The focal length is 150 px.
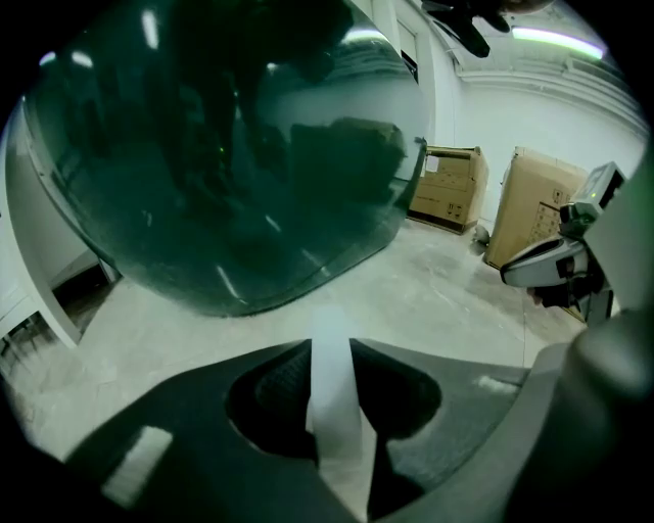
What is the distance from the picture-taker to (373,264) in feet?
1.54

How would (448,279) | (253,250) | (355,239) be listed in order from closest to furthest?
(253,250) < (355,239) < (448,279)

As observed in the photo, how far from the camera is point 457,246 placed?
0.62 m

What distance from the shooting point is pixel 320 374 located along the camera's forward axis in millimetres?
195

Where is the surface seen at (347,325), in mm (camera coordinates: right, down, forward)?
(36, 115, 274)

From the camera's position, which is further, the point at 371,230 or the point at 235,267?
the point at 371,230

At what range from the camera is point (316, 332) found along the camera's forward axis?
259mm

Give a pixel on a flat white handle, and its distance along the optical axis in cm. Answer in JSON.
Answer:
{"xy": [332, 380], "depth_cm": 18.7}

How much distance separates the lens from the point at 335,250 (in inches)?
12.26

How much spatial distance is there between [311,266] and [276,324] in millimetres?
129

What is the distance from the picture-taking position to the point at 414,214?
101.7cm

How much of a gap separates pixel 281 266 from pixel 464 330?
374 mm

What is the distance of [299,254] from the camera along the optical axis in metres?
0.25

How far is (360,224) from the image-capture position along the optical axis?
323mm

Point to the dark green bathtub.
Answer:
(225,153)

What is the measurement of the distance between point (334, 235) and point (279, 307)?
186 millimetres

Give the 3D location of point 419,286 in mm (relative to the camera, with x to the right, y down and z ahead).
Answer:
(238, 61, 369)

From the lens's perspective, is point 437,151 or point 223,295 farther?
point 437,151

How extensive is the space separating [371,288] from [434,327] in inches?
6.48
